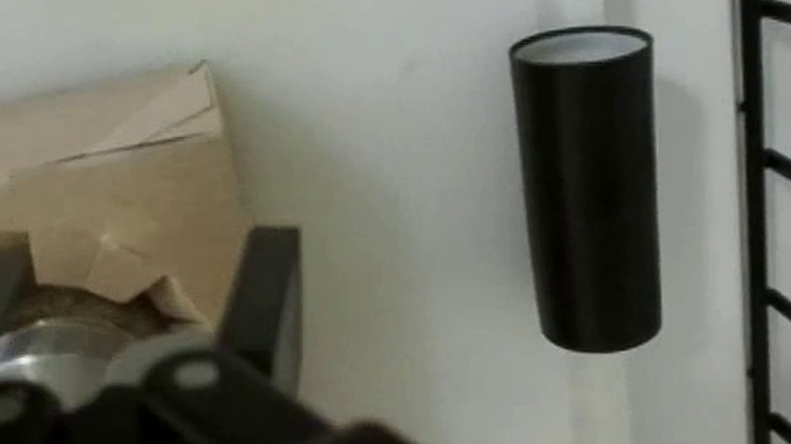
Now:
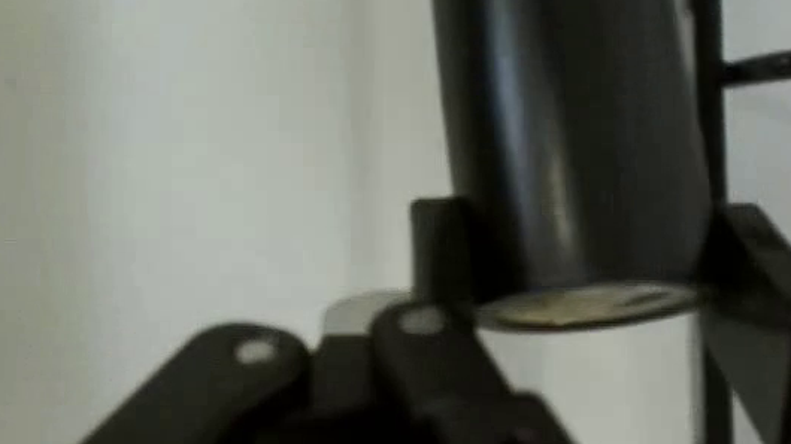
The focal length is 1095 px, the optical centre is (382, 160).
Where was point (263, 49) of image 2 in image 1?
[508, 258]
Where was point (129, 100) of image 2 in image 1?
[434, 301]
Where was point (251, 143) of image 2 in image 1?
[505, 310]
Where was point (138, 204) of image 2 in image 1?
[444, 354]
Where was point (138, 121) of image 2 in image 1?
[440, 311]
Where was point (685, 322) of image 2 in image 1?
[738, 312]
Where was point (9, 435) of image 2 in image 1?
out of view
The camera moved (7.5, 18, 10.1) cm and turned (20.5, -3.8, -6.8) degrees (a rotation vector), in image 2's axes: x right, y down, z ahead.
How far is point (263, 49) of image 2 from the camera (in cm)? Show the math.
In image 1: (508, 258)
Lens distortion: small
Corrected for the turn = (508, 258) rotated by (-20.5, 3.8, 6.8) degrees = (561, 709)
Parallax in y = 709 − 49 = 660 px
Pixels from centre = 709 − 160 = 549 px
Depth = (focal length × move down − pixels from centre × move ahead) ÷ parallax = (1095 × 18 − 549 × 10.1) ÷ 660 = (19710 − 5544.9) ÷ 660 = 14165.1 ÷ 660 = 21.5 cm
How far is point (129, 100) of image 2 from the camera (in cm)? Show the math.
In image 1: (434, 301)
Lens distortion: small
Corrected for the turn = (434, 301) rotated by (-20.5, 3.8, 6.8) degrees = (474, 750)
Parallax in y = 750 − 100 = 650 px
Pixels from centre = 750 − 160 = 590 px
Depth = (focal length × move down − pixels from centre × move ahead) ÷ parallax = (1095 × 18 − 590 × 10.1) ÷ 650 = (19710 − 5959) ÷ 650 = 13751 ÷ 650 = 21.2 cm
